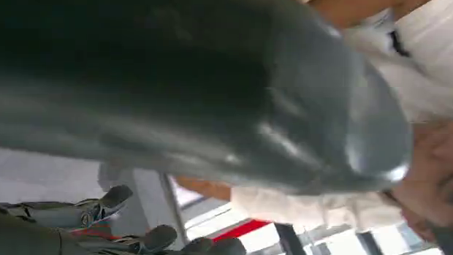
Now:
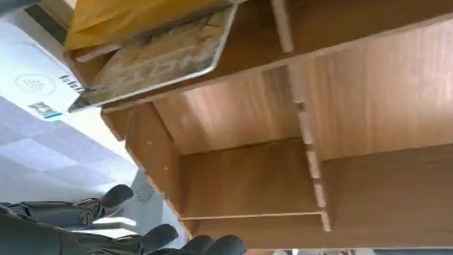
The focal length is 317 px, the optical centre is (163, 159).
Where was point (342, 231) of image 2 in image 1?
out of view
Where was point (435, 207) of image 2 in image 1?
out of view
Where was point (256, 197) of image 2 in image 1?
out of view
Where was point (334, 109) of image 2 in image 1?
out of view
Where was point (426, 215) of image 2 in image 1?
out of view
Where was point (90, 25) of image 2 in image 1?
out of view
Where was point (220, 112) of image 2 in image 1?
out of view
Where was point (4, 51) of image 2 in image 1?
out of view
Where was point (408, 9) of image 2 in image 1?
out of view
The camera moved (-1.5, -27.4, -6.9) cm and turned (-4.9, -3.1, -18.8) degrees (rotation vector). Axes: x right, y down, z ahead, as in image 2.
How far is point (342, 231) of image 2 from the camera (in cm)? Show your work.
Same point in image 1: out of view, so can't triangulate
Depth by eye ≈ 21.7 cm
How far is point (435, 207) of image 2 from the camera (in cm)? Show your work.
Same point in image 1: out of view, so can't triangulate
Depth by eye ≈ 19.8 cm
